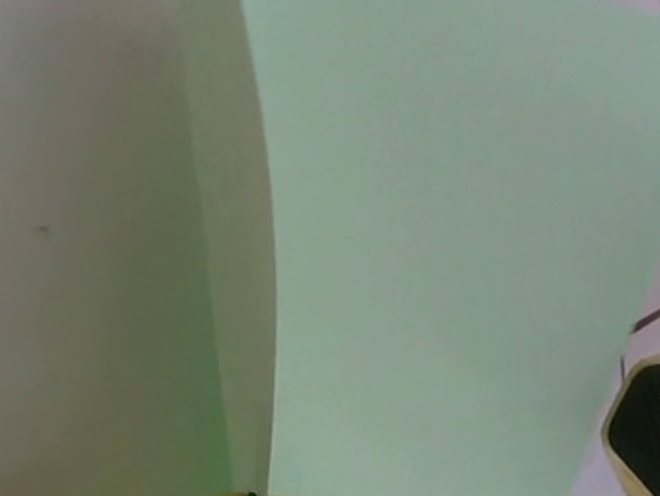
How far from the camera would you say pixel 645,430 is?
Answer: 134 mm
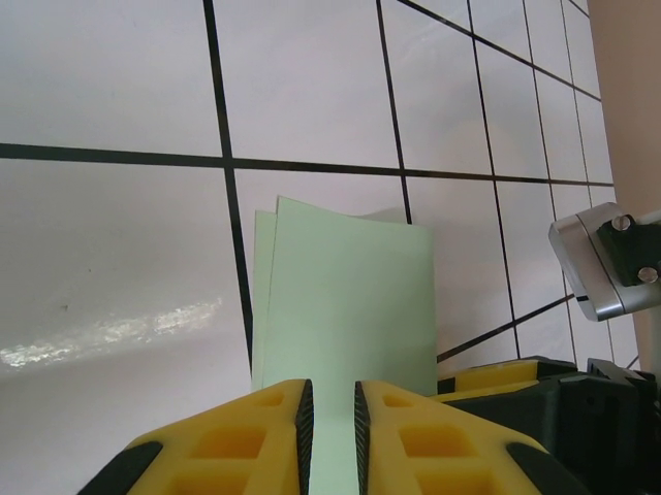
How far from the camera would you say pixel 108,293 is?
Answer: 117 mm
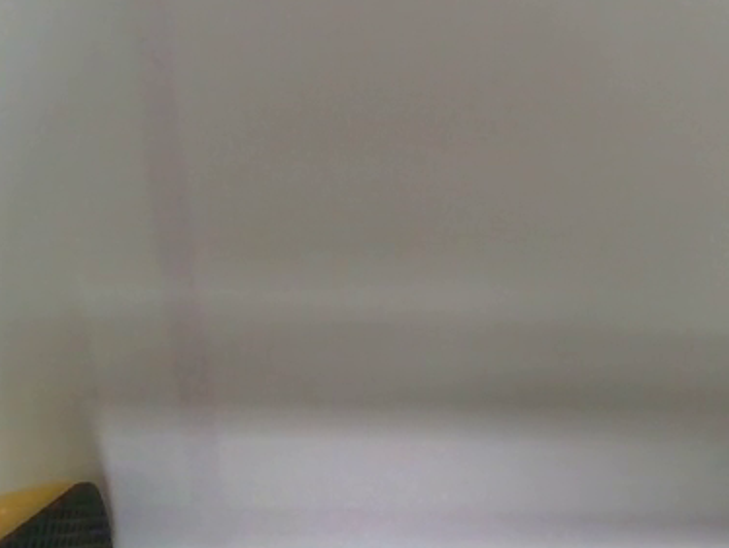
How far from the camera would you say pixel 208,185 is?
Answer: 87 mm
